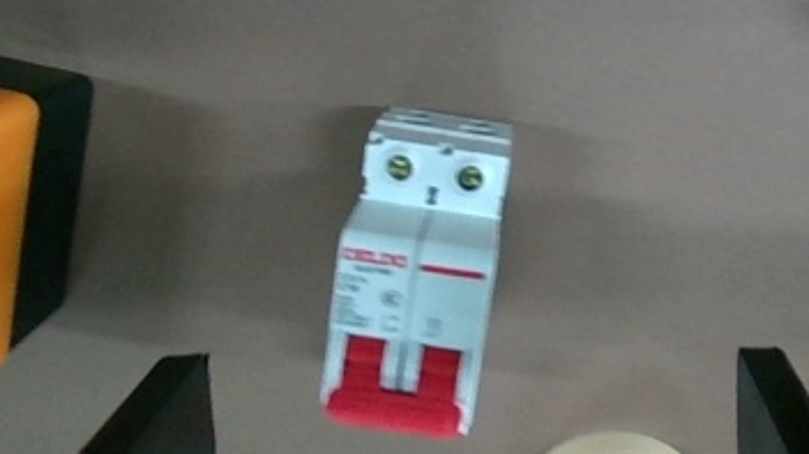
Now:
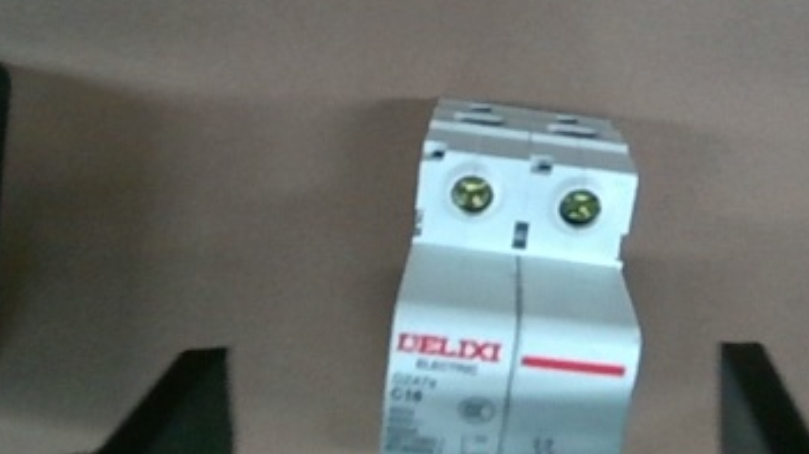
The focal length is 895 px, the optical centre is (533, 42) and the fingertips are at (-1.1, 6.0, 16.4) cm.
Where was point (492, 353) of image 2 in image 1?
[402, 262]
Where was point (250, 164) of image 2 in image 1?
[257, 149]
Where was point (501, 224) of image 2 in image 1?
[419, 188]
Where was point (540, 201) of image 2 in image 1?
[444, 173]
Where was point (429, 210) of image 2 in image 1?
[372, 177]
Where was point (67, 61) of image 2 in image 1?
[134, 74]
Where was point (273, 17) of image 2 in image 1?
[277, 45]
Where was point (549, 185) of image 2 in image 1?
[450, 162]
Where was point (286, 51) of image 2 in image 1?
[285, 70]
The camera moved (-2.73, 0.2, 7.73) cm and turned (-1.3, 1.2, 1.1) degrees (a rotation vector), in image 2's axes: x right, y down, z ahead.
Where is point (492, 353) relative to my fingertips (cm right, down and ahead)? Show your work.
Same point in image 1: (402, 262)
Lens distortion: small
Corrected for the turn = (402, 262) rotated by (1.3, -1.2, -1.1) degrees = (388, 244)
Shift in y = 244 − 353 = -109 px
Pixels from centre = 244 − 42 = 202 px
Depth = (focal length × move down − pixels from centre × move ahead) / shift = (895 × 0.2 − 202 × 7.73) / (-109) = (179 − 1561.46) / (-109) = -1382.46 / (-109) = 12.7 cm
Right of the camera = (x − centre x) × depth / focal length = (492 − 533) × 12.7 / 895 = -0.6 cm
Down from the camera = (y − centre y) × depth / focal length = (353 − 42) × 12.7 / 895 = 4.4 cm
Offset = (right, down, depth) − fingertips = (-0.6, 4.4, 12.7) − (-1.1, 6.0, 16.4) = (0.5, -1.6, -3.7) cm
Between the fingers? no
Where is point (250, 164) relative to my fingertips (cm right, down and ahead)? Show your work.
Same point in image 1: (257, 149)
Lens distortion: small
Corrected for the turn = (257, 149) rotated by (1.3, -1.2, -1.1) degrees = (239, 135)
Shift in y = 135 − 164 = -29 px
Pixels from centre = 135 − 42 = 93 px
Depth = (focal length × move down − pixels from centre × move ahead) / shift = (895 × 0.2 − 93 × 7.73) / (-29) = (179 − 718.89) / (-29) = -539.89 / (-29) = 18.6 cm
Right of the camera = (x − centre x) × depth / focal length = (250 − 533) × 18.6 / 895 = -5.9 cm
Down from the camera = (y − centre y) × depth / focal length = (164 − 42) × 18.6 / 895 = 2.5 cm
Offset = (right, down, depth) − fingertips = (-5.9, 2.5, 18.6) − (-1.1, 6.0, 16.4) = (-4.8, -3.5, 2.2) cm
Between the fingers? no
